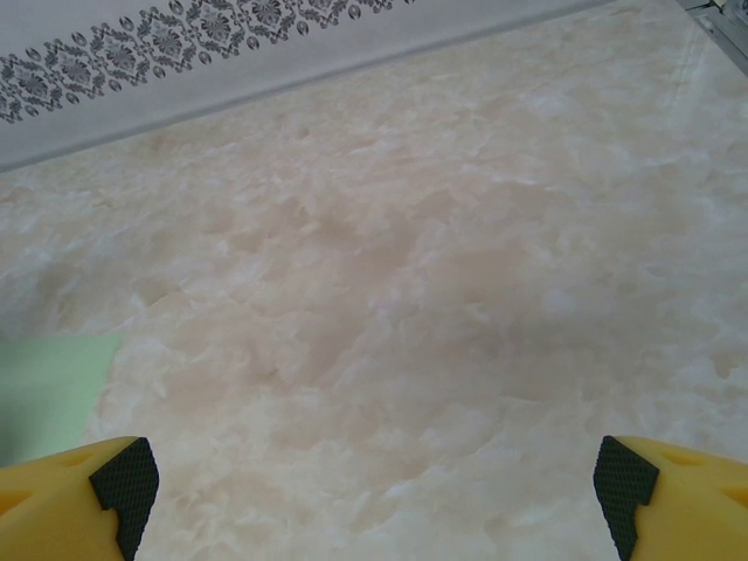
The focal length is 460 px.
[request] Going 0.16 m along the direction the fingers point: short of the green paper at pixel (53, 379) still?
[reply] yes
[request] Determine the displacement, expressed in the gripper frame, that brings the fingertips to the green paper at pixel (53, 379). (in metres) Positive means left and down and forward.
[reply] 0.256, 0.153, 0.227
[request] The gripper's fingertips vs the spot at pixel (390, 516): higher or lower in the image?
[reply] higher
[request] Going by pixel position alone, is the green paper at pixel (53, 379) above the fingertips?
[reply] yes
